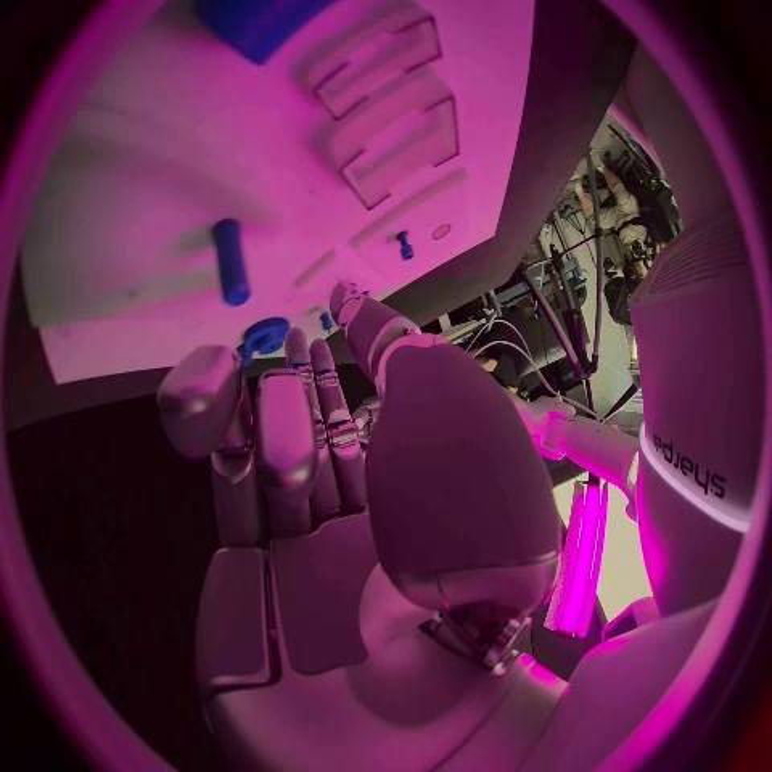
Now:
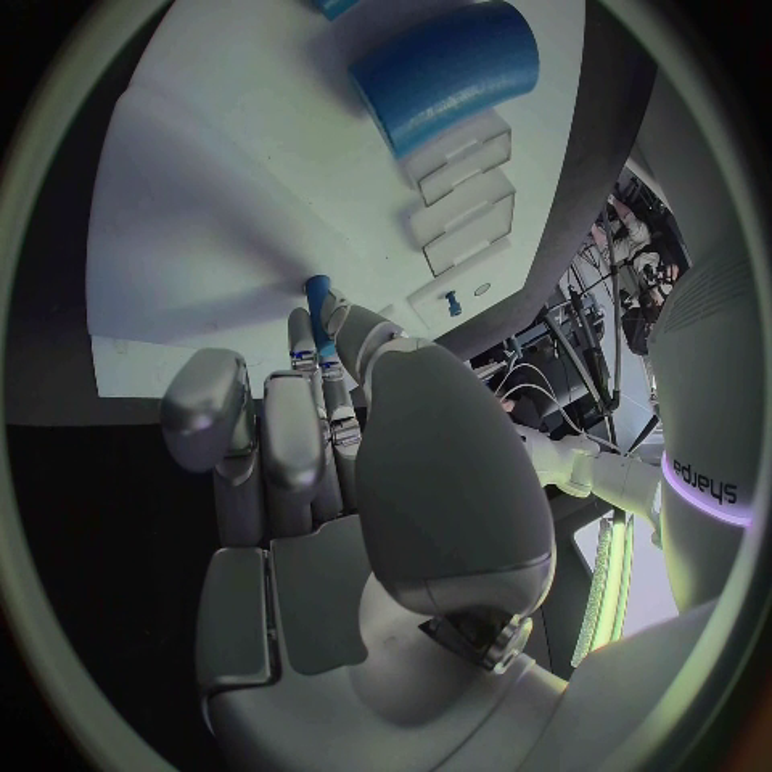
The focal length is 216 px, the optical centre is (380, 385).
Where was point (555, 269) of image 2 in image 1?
[532, 219]
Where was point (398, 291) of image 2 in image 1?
[337, 234]
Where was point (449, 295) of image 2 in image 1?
[400, 236]
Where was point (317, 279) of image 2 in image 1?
[223, 224]
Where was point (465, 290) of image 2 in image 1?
[420, 231]
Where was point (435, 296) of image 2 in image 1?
[382, 237]
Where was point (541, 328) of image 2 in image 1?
[521, 288]
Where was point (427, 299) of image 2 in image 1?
[372, 241]
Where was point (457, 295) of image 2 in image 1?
[410, 236]
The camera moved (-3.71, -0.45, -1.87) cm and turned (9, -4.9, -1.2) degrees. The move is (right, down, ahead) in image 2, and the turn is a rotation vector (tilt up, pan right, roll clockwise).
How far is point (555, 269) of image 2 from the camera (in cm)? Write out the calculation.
Same point in image 1: (532, 219)
Lens distortion: too large to triangulate
Depth ≈ 28.0 cm
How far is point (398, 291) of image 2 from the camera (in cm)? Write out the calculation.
Same point in image 1: (337, 234)
Lens distortion: too large to triangulate
Depth ≈ 19.2 cm
